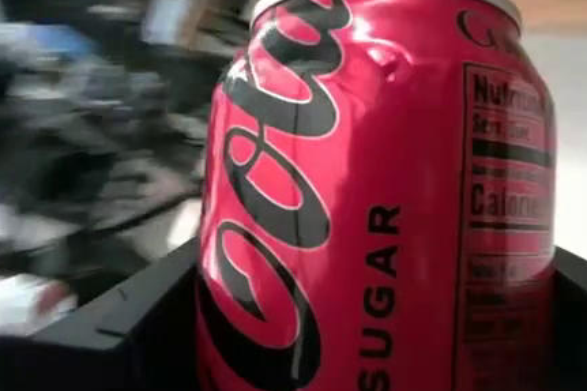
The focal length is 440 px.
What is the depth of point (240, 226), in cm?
6.8
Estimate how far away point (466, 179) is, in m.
0.06
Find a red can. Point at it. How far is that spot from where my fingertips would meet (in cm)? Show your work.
Where the fingertips would meet: at (361, 251), depth ≈ 10.9 cm
Red can: at (382, 203), depth ≈ 6.2 cm
Ahead = object depth − fingertip depth = 6.2 − 10.9 = -4.7 cm
Right of the fingertips ≈ -0.2 cm
Down from the fingertips ≈ -1.5 cm
Straight-line distance = √(ahead² + right² + down²) = √((-4.7)² + (-0.2)² + (-1.5)²) = 4.9 cm
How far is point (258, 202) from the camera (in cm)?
6.7
